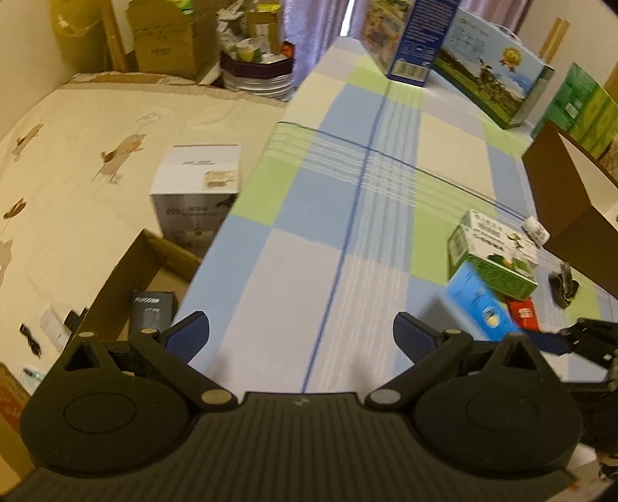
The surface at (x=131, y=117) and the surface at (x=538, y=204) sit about 1.091 meters from each other.
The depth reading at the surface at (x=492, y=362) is 0.065 meters.
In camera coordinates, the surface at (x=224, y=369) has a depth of 0.210 meters.
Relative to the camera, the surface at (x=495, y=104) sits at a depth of 0.491 meters.
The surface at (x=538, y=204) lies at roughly 0.381 meters from the camera.
